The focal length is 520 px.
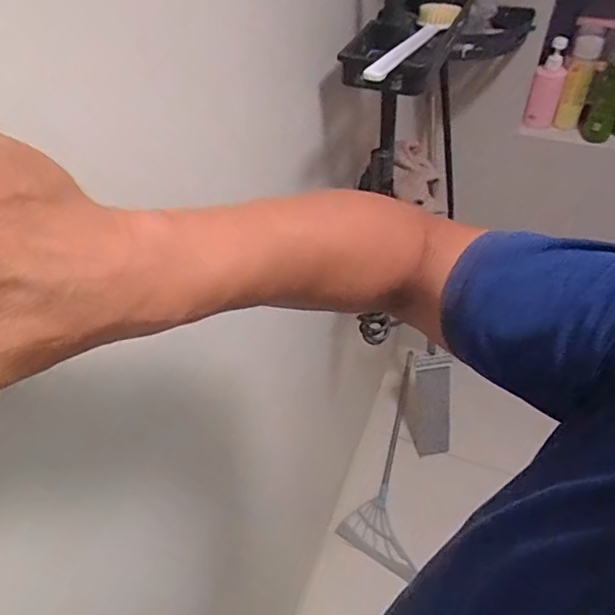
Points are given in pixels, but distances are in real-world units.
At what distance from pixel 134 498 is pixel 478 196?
3.904 feet

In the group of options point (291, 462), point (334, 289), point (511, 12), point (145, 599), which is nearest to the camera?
point (334, 289)

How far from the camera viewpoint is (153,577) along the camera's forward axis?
132.7cm

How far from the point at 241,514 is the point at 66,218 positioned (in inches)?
56.67

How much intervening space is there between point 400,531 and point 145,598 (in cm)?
78.2

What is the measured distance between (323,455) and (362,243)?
138.9cm

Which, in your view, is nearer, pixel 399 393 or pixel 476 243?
pixel 476 243

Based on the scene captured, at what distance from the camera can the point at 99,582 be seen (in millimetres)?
1241

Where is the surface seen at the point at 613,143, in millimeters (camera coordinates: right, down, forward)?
(702, -375, 1203)

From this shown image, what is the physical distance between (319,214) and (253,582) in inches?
55.22

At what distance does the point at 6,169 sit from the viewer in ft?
0.643

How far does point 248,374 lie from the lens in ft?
5.161

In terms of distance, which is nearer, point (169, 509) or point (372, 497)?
point (169, 509)

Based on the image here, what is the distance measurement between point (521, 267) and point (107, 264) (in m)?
0.239

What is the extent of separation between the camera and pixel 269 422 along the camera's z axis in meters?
1.599

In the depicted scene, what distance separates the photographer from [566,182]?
1.281 metres

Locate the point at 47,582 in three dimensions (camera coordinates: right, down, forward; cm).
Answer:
(-57.9, 61.3, 116.9)

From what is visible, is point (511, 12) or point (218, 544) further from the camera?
point (218, 544)

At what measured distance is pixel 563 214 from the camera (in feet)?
4.380

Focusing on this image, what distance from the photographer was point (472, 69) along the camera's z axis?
3.755 feet

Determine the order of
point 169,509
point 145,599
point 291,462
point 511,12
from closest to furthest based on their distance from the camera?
point 511,12 → point 145,599 → point 169,509 → point 291,462

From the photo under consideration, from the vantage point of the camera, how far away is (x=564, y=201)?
1.310 meters

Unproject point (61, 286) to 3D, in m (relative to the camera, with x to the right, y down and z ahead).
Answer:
(-0.097, -0.008, 0.208)
